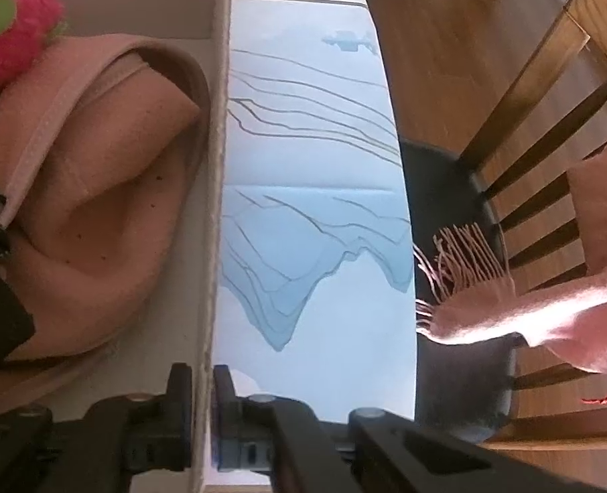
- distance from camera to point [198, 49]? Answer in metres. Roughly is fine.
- Approximately 0.27 m.
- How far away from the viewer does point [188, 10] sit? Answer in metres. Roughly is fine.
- It's roughly 0.25 m from the lens.
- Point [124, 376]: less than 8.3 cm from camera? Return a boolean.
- False
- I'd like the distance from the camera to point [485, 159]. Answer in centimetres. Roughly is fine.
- Estimated at 67 cm.
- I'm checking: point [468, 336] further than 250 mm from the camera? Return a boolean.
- True
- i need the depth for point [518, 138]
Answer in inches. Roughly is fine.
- The depth is 49 in.
